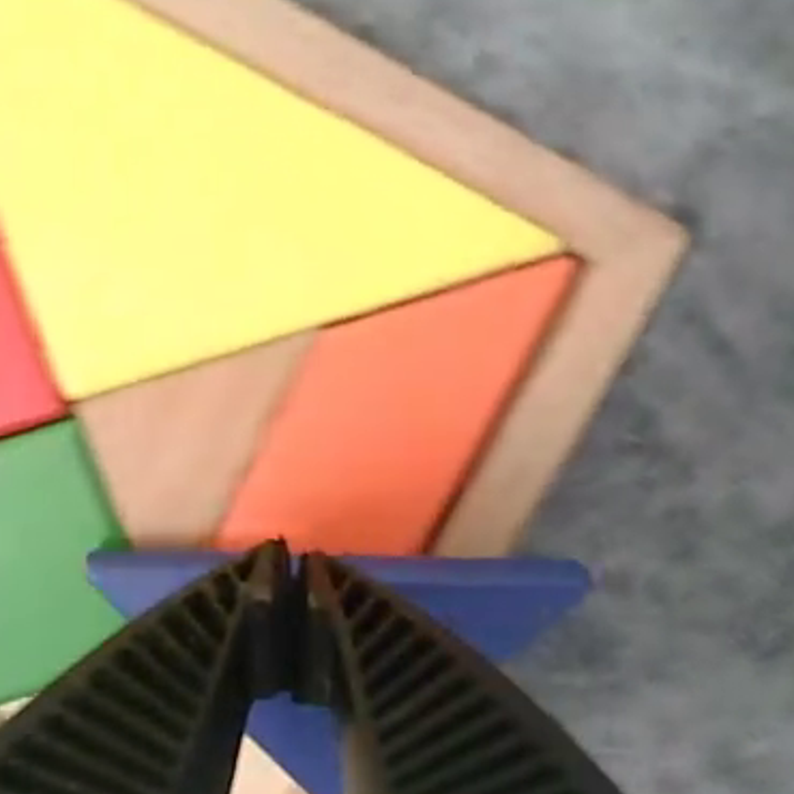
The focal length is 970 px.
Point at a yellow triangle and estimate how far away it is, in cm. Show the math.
Location: (187, 213)
Edges: (56, 371), (227, 58)
Size in pixels = sqrt((227 - 56)^2 + (371 - 58)^2) = 357 px
True size: about 4.6 cm
Distance from the camera = focal length * true size / size in pixels = 970 * 4.6 / 357 = 12.5 cm
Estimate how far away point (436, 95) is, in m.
0.13
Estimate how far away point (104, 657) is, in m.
0.10
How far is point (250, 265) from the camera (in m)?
0.13
